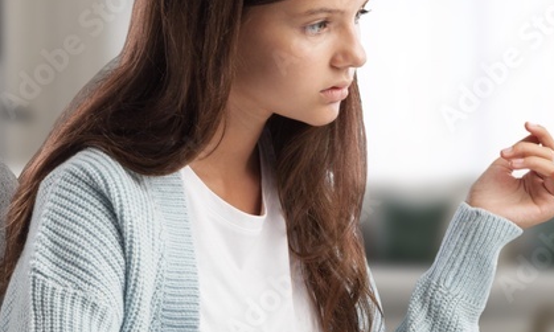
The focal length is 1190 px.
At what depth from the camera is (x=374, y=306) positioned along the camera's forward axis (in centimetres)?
120

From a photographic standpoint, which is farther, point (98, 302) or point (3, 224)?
point (3, 224)

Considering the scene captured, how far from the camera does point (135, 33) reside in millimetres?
1106

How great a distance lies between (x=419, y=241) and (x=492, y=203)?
3556mm

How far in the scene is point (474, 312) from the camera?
115 cm

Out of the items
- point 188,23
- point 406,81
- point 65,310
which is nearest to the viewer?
point 65,310

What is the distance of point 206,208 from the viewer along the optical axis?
3.65 ft

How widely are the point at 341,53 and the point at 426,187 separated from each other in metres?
3.87

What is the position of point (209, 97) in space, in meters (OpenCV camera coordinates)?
(-0.06, -0.06, 1.05)

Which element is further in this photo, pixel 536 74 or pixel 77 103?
pixel 536 74

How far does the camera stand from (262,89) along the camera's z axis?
1082mm

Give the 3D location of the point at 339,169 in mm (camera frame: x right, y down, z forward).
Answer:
(64, 4, 1233)

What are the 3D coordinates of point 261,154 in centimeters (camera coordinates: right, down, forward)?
(-2, -1, 121)

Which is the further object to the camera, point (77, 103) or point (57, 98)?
point (57, 98)

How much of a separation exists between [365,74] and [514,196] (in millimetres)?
3646

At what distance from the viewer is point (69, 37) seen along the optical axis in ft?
16.6

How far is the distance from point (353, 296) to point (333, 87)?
0.75ft

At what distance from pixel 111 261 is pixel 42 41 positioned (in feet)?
14.0

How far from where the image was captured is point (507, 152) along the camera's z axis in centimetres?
113

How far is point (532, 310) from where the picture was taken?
15.3 ft

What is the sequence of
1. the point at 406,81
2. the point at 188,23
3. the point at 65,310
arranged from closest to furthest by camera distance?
the point at 65,310 → the point at 188,23 → the point at 406,81

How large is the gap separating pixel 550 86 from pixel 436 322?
12.8ft

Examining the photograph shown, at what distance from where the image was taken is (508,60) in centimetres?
480
